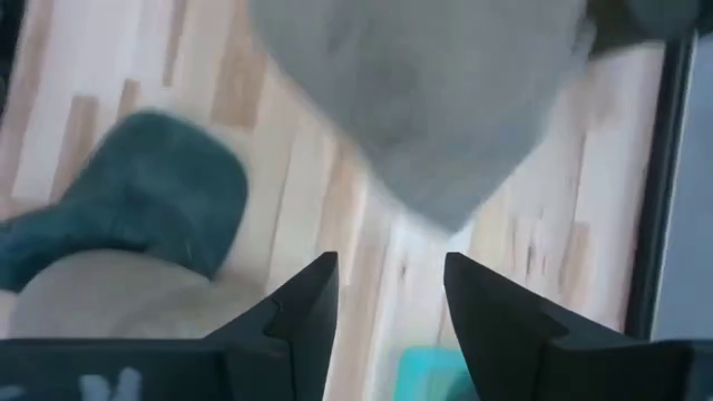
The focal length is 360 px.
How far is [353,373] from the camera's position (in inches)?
15.63

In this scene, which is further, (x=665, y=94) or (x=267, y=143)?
(x=665, y=94)

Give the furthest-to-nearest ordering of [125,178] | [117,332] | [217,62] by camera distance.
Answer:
[217,62] → [125,178] → [117,332]

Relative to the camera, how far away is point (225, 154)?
0.353m

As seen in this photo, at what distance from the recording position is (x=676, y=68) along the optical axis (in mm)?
464

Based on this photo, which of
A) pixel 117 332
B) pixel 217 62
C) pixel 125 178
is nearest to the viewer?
pixel 117 332

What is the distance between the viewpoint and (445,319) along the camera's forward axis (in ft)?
1.362

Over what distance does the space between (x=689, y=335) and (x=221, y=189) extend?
601 mm

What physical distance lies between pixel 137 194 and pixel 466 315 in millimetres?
328

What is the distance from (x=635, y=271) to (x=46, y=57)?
707 mm

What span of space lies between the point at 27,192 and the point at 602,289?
0.648 m

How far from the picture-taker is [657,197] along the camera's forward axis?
0.449m

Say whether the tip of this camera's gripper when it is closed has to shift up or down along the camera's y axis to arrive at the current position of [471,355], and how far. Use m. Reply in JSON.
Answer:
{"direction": "down", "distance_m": 0.019}

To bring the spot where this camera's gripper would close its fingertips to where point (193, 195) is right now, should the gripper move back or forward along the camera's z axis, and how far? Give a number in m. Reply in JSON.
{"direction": "forward", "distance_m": 0.231}

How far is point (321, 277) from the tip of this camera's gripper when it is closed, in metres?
0.031

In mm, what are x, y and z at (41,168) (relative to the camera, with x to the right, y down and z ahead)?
(-310, -33, 350)

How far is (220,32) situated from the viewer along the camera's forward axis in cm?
38.0

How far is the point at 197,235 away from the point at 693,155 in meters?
0.611

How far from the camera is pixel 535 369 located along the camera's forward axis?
0.061m

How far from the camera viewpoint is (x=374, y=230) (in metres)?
0.404

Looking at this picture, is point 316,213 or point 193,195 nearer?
point 193,195

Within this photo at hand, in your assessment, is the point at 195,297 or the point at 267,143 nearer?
the point at 195,297

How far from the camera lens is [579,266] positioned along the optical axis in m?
0.444

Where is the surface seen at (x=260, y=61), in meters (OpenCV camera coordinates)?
(-0.105, -0.151, 0.386)

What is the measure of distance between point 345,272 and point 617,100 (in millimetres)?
409

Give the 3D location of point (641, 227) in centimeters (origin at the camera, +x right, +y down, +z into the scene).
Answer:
(36.3, 3.2, 45.8)

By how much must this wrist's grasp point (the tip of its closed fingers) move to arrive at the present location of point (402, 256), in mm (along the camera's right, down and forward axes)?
(40, 42, 299)
